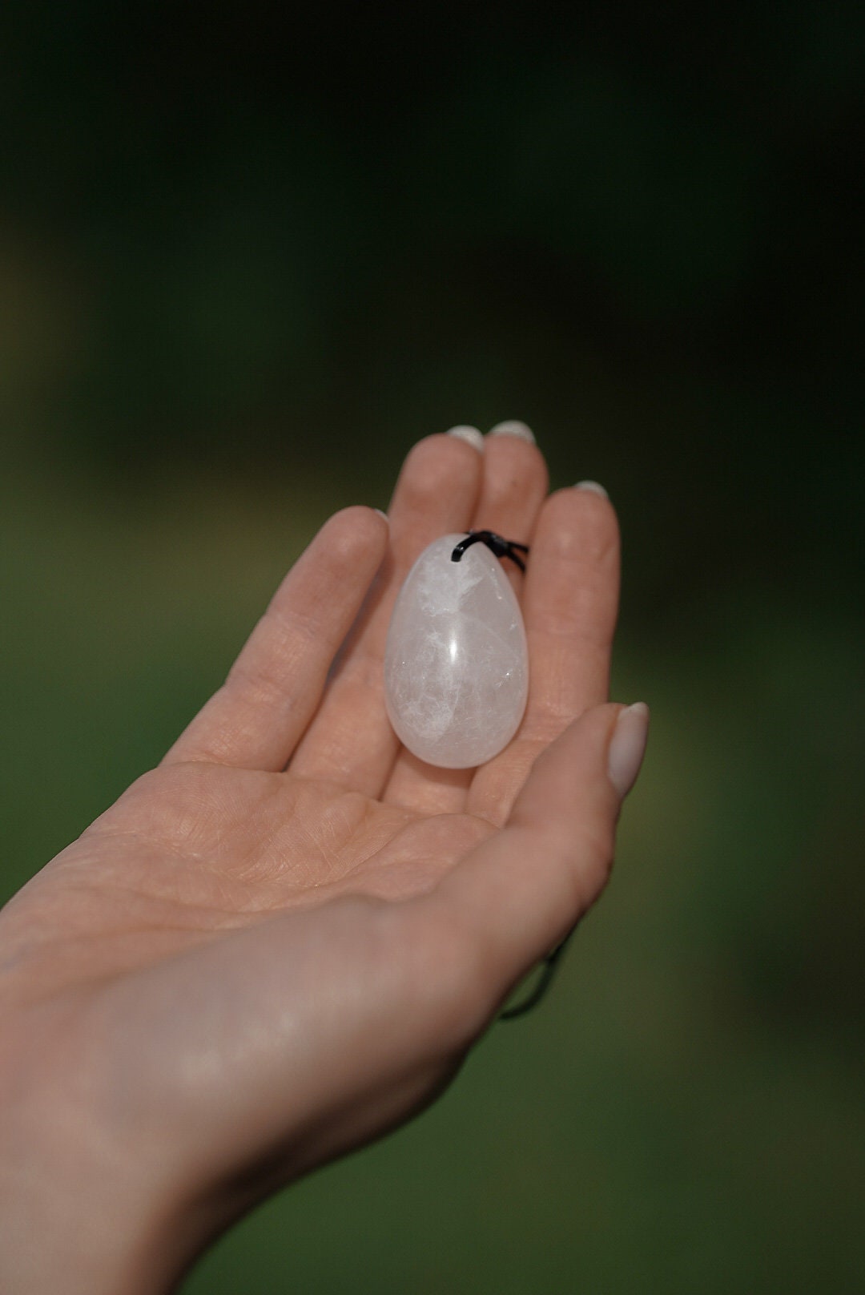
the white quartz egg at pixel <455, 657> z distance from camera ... 23.3 cm.
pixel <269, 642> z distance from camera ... 24.4 cm.
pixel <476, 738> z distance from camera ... 23.0 cm.
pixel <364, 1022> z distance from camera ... 16.6 cm.
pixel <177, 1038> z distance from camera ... 16.7 cm.
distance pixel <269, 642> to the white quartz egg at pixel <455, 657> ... 3.6 cm.
